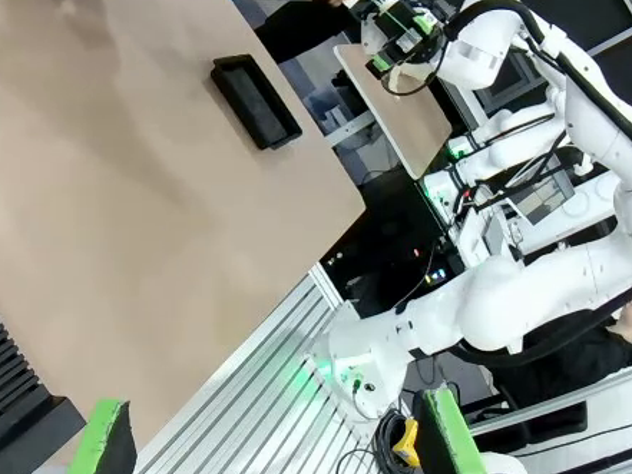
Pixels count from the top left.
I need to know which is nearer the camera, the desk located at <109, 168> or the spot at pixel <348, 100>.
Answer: desk located at <109, 168>
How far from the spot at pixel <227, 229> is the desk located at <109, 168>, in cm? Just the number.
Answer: 19.5
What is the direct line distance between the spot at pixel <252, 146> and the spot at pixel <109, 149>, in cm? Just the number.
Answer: 30.9
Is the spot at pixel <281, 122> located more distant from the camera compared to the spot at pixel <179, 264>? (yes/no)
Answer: yes
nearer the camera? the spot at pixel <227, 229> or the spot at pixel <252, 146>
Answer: spot at pixel <227, 229>
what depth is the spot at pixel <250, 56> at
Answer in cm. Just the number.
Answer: 95.5
